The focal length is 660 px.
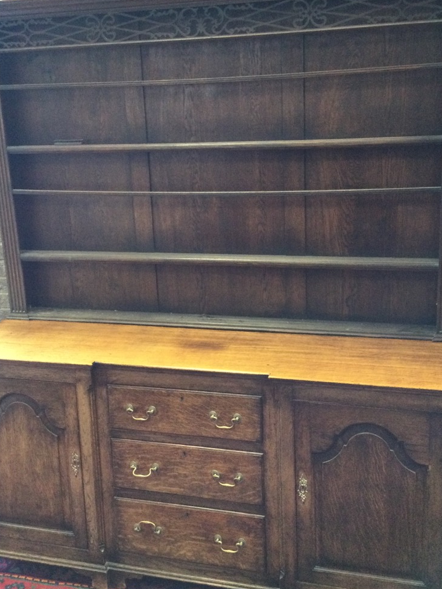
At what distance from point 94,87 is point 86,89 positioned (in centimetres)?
5

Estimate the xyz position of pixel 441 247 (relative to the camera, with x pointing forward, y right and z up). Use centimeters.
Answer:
(214, 71, 15)

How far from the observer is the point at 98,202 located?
8.36ft

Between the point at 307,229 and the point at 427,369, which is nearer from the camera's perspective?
the point at 427,369

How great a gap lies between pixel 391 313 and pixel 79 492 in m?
1.24

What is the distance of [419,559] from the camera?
2.00 metres

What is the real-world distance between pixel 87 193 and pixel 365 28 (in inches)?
43.9

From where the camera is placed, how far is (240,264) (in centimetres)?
235

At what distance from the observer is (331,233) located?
2331 millimetres

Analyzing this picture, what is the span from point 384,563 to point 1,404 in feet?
4.44

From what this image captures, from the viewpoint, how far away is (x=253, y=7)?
215cm

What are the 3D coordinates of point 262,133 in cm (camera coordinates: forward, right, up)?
(231, 15, 57)

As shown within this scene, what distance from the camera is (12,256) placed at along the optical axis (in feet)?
8.50

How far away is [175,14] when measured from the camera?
225 centimetres

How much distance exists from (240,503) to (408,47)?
1.56 metres

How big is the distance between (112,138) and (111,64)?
0.27m

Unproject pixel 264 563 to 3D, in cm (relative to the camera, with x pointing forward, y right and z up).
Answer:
(215, 14, -86)

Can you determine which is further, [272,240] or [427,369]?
[272,240]

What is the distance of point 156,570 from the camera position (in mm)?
2267

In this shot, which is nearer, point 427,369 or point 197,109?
point 427,369

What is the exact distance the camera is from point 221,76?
231 centimetres
